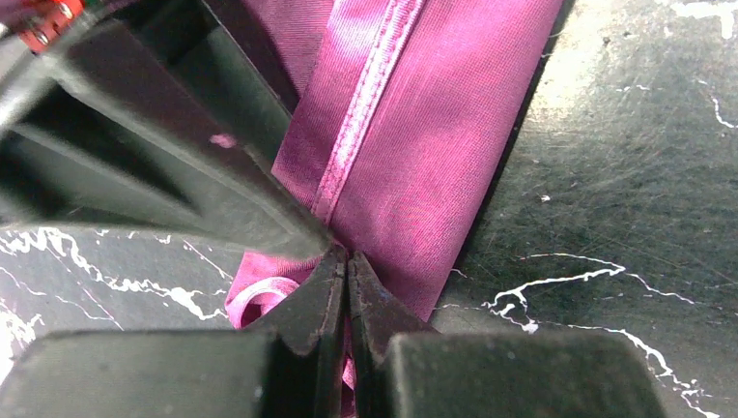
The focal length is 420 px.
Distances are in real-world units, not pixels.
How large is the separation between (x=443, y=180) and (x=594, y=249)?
0.044 metres

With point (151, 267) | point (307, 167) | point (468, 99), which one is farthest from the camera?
point (151, 267)

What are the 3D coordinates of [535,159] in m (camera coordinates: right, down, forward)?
(0.046, -0.014, 0.117)

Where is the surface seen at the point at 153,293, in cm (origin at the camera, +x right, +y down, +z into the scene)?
(-13.1, 5.1, 24.8)

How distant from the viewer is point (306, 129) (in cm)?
13.0

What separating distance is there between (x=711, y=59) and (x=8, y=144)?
16.9cm

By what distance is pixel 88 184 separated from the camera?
0.111 meters

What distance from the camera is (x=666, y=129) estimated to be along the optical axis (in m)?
0.100

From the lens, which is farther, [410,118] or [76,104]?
[410,118]

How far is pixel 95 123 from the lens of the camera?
96mm

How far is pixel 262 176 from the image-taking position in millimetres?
108

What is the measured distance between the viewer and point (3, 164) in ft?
0.345

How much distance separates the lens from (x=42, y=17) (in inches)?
3.20

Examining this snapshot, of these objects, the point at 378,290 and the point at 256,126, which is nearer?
the point at 378,290

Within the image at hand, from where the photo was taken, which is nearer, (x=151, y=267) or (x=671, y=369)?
(x=671, y=369)

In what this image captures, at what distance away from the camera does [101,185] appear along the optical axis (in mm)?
111

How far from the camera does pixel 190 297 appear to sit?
0.743 ft

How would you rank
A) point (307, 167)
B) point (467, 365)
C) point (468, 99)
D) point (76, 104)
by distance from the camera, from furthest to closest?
point (307, 167) > point (468, 99) > point (76, 104) > point (467, 365)

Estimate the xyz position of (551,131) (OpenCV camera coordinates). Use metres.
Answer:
(0.049, -0.021, 0.113)

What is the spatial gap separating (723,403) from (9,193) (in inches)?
7.63

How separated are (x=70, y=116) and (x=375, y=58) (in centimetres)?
7.7

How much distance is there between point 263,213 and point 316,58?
5.0 cm

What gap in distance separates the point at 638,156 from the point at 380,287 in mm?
71
